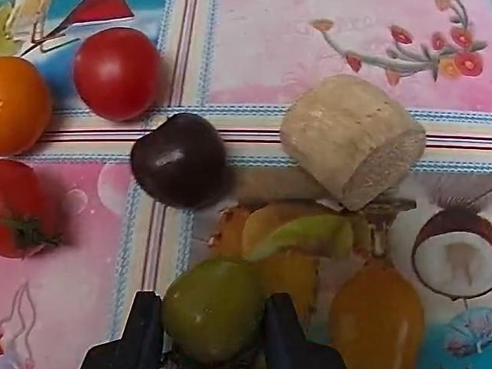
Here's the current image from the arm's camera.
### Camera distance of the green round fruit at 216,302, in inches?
Looks like 4.5 in.

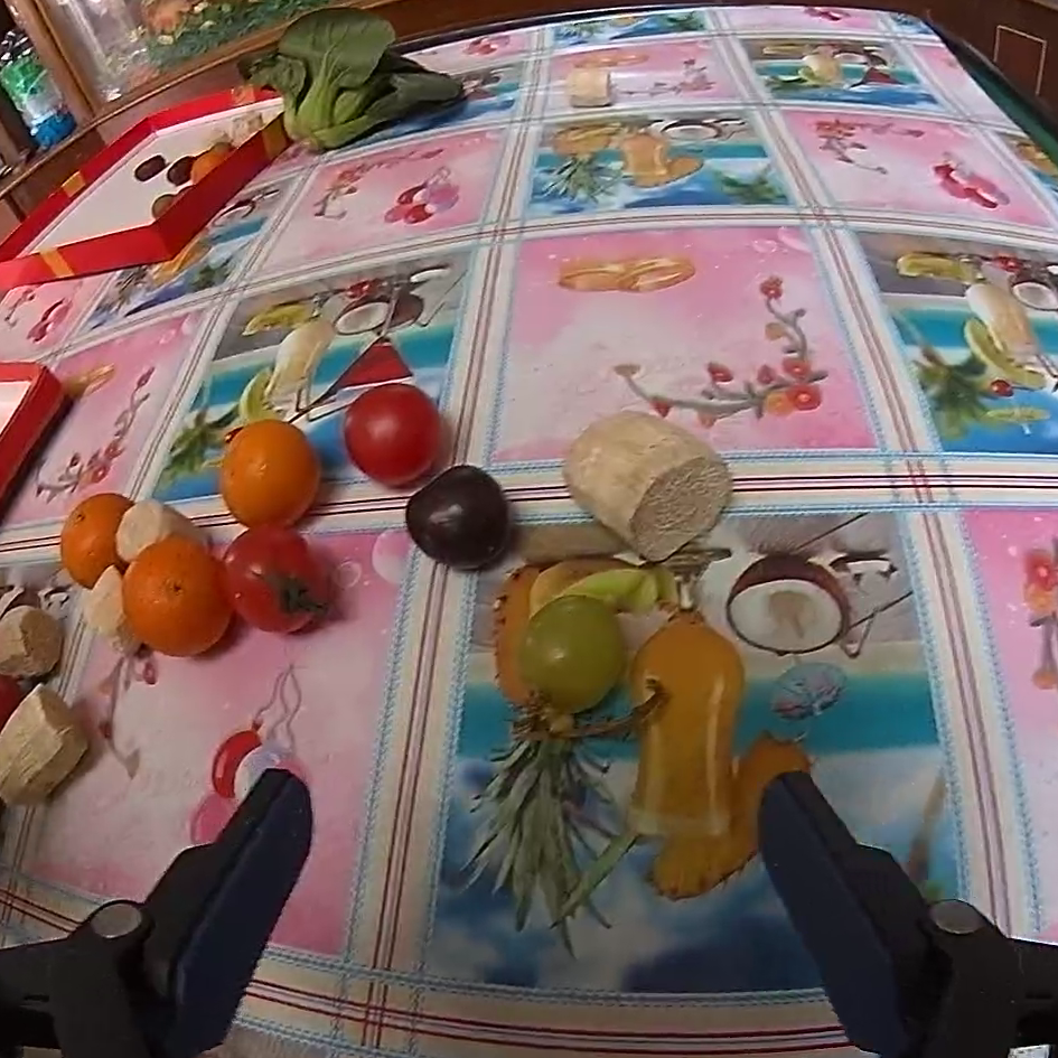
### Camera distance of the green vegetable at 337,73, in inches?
Looks like 13.6 in.

